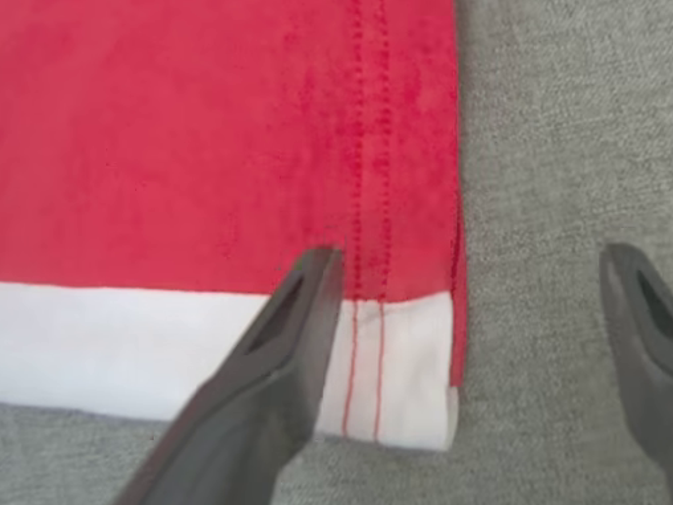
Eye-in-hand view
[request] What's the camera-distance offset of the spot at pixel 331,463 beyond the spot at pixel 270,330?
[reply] Around 1.3 inches.
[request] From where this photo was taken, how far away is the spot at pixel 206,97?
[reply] Around 5.4 inches.
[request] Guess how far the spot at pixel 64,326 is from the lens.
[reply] Around 5.7 inches.
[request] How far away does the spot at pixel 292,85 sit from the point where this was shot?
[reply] Around 5.1 inches.
